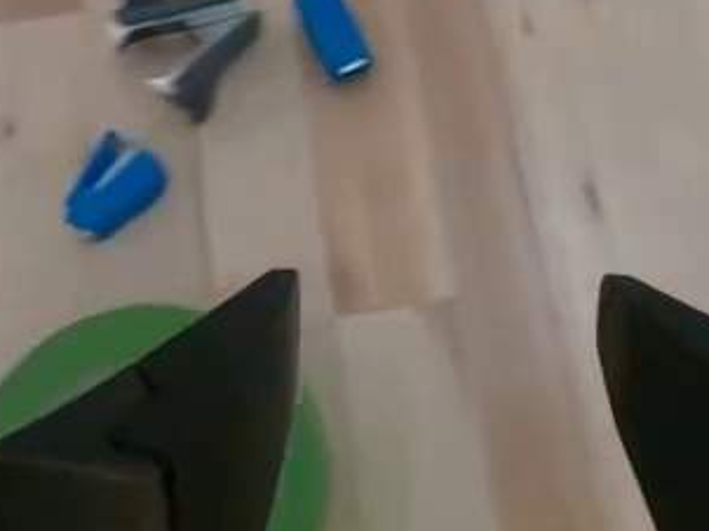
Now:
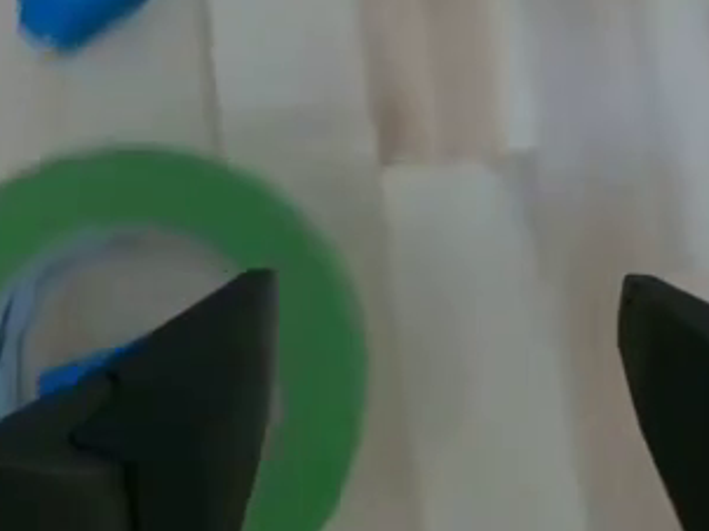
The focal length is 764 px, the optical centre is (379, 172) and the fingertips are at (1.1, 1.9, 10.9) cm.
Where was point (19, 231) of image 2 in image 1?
[63, 371]
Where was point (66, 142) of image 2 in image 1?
[99, 305]
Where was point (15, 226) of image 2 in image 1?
[59, 367]
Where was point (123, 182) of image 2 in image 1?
[141, 331]
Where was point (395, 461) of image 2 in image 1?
out of view
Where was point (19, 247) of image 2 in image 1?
[62, 383]
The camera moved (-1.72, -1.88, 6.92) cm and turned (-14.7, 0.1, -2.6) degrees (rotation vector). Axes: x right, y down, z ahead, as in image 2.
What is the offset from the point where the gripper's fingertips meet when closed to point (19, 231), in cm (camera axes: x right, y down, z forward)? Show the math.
Match in image 1: (63, 371)
Lens distortion: small
Without the rotation = (63, 371) rotated by (14.7, -0.1, 2.6) degrees = (67, 157)
Shift in y = 157 - 231 = -74 px
Pixels from centre = 157 - 172 = -15 px
Depth = (focal length * move down - pixels from centre * move ahead) / shift = (764 * (-1.88) - (-15) * 6.92) / (-74) = (-1436.32 - (-103.8)) / (-74) = -1332.52 / (-74) = 18.0 cm
Right of the camera = (x - centre x) * depth / focal length = (19 - 379) * 18.0 / 764 = -8.5 cm
Down from the camera = (y - centre y) * depth / focal length = (231 - 172) * 18.0 / 764 = 1.4 cm
Offset = (right, down, depth) - fingertips = (-8.5, 1.4, 18.0) - (1.1, 1.9, 10.9) = (-9.6, -0.5, 7.1) cm
If I closed now, would that point be between the fingertips? no
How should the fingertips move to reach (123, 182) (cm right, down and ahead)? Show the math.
Match in image 1: (141, 331)
Lens distortion: small
Without the rotation = (141, 331) rotated by (14.7, -0.1, 2.6) degrees = (141, 122)
Shift in y = 122 - 182 = -60 px
Pixels from centre = 122 - 172 = -50 px
Depth = (focal length * move down - pixels from centre * move ahead) / shift = (764 * (-1.88) - (-50) * 6.92) / (-60) = (-1436.32 - (-346)) / (-60) = -1090.32 / (-60) = 18.2 cm
Right of the camera = (x - centre x) * depth / focal length = (123 - 379) * 18.2 / 764 = -6.1 cm
Down from the camera = (y - centre y) * depth / focal length = (182 - 172) * 18.2 / 764 = 0.2 cm
Offset = (right, down, depth) - fingertips = (-6.1, 0.2, 18.2) - (1.1, 1.9, 10.9) = (-7.2, -1.7, 7.3) cm
If I closed now, would that point be between the fingertips? no
